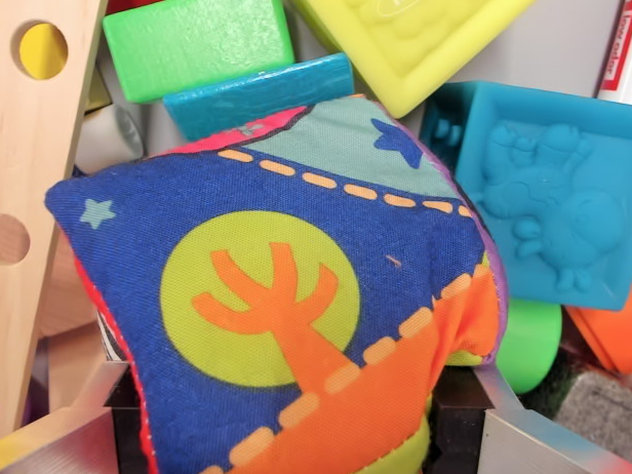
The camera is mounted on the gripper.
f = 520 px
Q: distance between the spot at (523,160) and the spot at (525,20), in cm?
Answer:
Around 6.7cm, point to point.
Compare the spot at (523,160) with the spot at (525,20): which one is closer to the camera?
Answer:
Going with the spot at (523,160).
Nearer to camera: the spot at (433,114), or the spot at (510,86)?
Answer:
The spot at (510,86) is the nearer one.
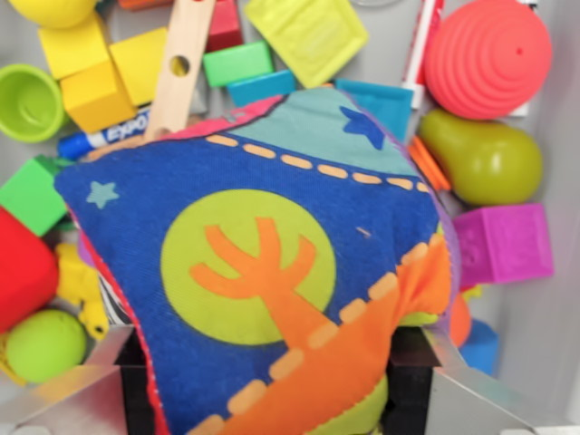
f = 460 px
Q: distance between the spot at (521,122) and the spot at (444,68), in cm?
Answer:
Around 9.9cm, point to point.
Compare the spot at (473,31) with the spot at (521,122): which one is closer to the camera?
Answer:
Going with the spot at (473,31).
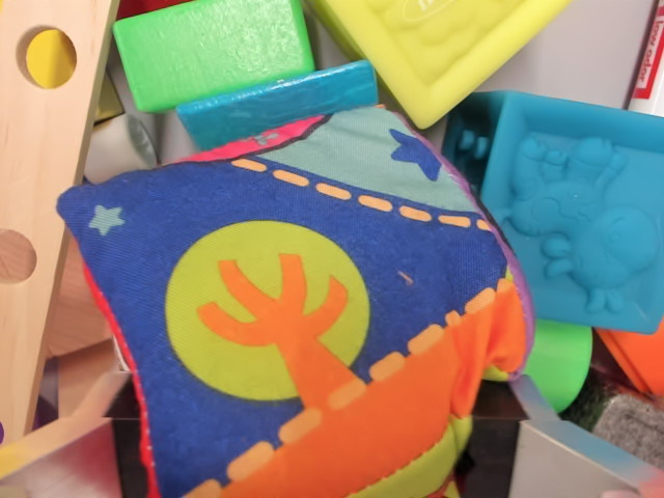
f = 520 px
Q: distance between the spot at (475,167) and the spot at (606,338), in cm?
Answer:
Around 7.3cm, point to point.
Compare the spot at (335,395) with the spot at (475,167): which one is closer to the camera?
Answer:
Going with the spot at (335,395).
